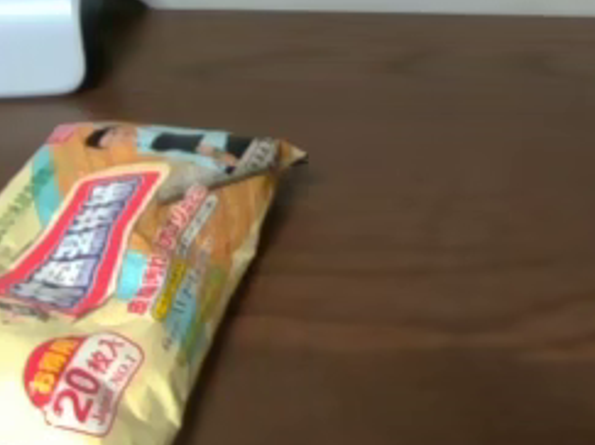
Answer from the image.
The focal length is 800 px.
line length the bag at [106, 297] to the spot at [280, 218] (millimetres) = 117
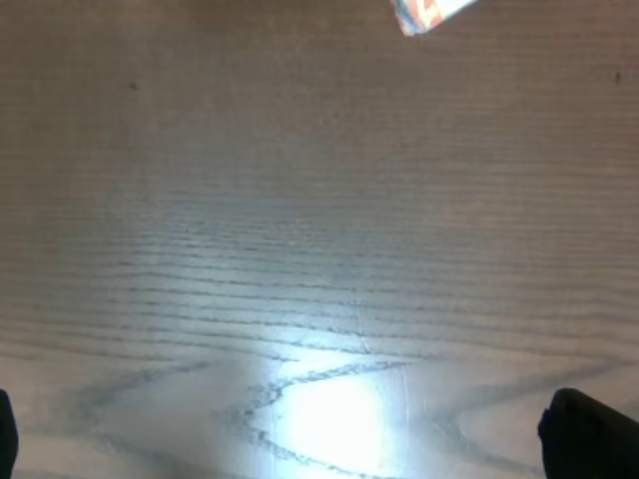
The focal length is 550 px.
line length the spot at [422, 148] to the spot at [123, 261] (millimetres) = 158
